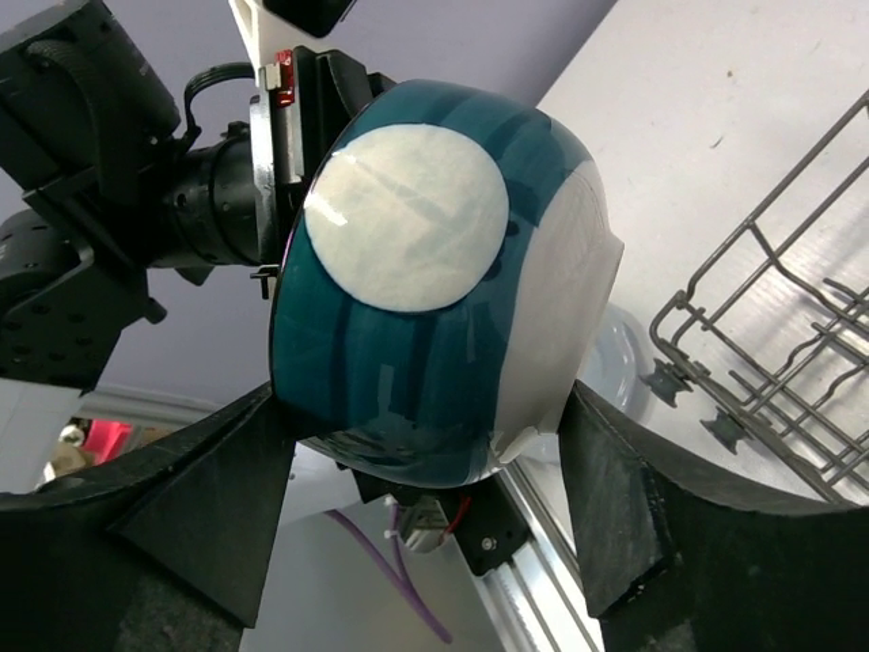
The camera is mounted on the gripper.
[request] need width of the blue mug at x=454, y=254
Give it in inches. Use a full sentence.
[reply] The span of the blue mug at x=454, y=254 from edge to edge is 2.9 inches.
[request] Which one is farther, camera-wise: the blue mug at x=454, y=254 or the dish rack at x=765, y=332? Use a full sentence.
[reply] Of the blue mug at x=454, y=254 and the dish rack at x=765, y=332, the one farther from the camera is the dish rack.
